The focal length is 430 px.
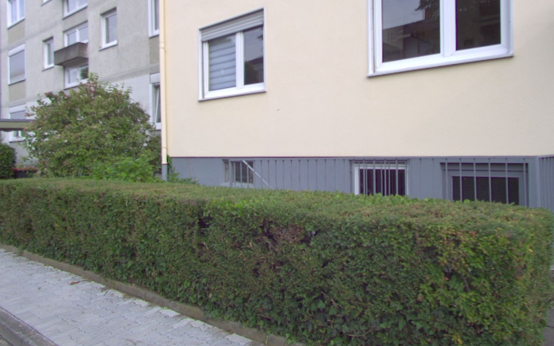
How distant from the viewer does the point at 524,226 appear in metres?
7.63

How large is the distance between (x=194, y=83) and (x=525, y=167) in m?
5.93

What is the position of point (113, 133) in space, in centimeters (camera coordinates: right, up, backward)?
(-344, 83, -914)

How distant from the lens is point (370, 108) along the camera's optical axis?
5751 millimetres

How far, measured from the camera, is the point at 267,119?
705cm

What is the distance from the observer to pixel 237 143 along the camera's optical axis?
24.8 feet

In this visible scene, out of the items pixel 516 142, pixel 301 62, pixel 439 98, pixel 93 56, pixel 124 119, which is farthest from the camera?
pixel 93 56

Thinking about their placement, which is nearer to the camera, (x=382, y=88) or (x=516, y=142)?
(x=516, y=142)

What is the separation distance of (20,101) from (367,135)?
65.5 feet

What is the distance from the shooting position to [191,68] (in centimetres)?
833

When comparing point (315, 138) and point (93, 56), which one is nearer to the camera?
point (315, 138)

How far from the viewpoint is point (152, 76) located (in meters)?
12.9

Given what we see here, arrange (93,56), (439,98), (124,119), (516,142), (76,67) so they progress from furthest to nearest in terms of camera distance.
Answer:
(76,67) > (93,56) > (124,119) > (439,98) > (516,142)

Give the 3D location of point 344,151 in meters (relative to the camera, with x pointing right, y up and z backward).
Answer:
(0.95, 0.29, -6.03)

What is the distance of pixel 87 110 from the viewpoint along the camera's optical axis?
29.3ft

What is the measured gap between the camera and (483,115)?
4.76 m

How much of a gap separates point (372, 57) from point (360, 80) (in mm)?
336

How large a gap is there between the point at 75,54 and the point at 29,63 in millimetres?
5703

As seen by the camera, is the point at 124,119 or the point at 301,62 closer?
the point at 301,62

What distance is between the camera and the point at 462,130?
195 inches

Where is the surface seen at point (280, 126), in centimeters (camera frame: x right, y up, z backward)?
(5, 73, -686)

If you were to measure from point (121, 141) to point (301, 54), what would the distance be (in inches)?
186

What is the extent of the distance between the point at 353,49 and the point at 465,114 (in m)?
1.79
